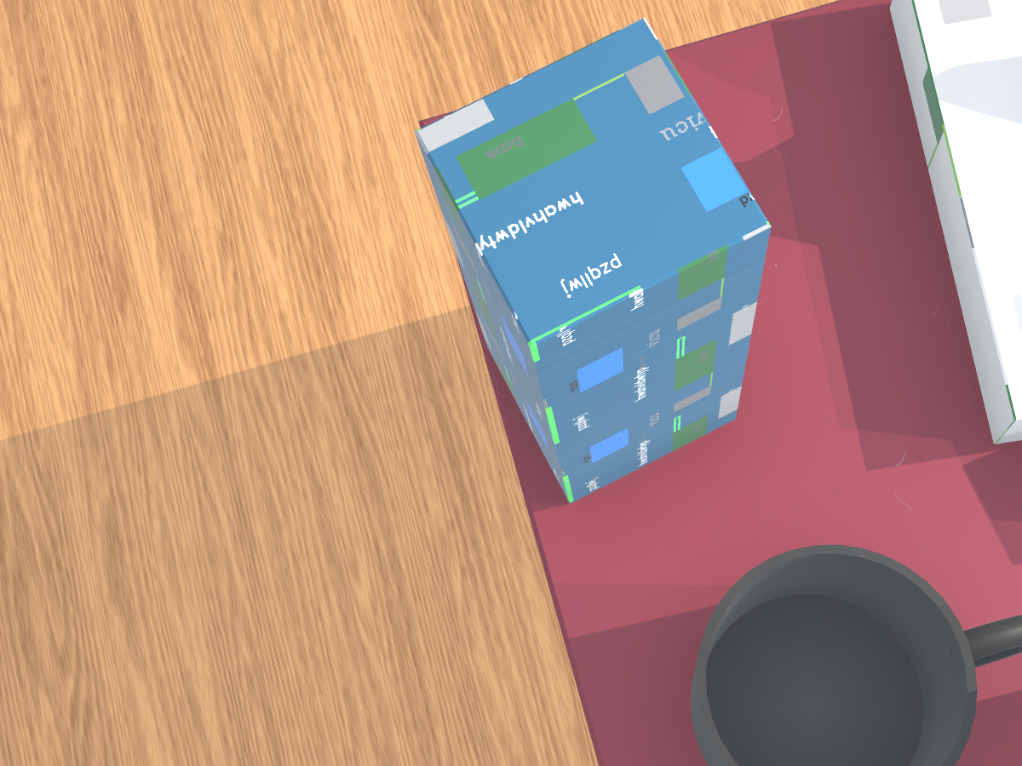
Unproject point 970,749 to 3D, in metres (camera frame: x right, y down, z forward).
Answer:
(0.168, 0.134, 0.578)

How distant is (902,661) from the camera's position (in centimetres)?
58.5

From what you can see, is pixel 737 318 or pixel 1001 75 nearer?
pixel 737 318

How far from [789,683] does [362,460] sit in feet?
2.862

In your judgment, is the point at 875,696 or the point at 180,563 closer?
the point at 875,696

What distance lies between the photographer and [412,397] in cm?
143.7

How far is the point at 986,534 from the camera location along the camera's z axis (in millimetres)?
599

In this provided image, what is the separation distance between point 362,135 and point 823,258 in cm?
93.9

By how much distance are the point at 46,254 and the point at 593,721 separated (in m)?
1.062

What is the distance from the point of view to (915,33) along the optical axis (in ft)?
2.056

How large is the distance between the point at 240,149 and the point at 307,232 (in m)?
0.112

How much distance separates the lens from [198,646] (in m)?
1.390

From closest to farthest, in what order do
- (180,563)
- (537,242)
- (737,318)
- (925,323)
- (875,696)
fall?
(537,242) → (737,318) → (875,696) → (925,323) → (180,563)

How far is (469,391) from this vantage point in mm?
1434

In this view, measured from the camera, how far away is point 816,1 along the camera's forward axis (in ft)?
4.964

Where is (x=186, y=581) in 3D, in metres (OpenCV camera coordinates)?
(-0.289, 0.177, 1.407)

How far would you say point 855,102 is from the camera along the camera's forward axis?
25.72 inches

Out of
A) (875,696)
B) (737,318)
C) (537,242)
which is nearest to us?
(537,242)

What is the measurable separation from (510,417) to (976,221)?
0.634ft

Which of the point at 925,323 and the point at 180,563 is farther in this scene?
the point at 180,563

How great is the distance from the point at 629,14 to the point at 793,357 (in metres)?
0.965

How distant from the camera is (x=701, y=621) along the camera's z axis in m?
0.599

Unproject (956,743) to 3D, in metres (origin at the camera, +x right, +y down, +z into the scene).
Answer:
(0.139, 0.112, 0.492)
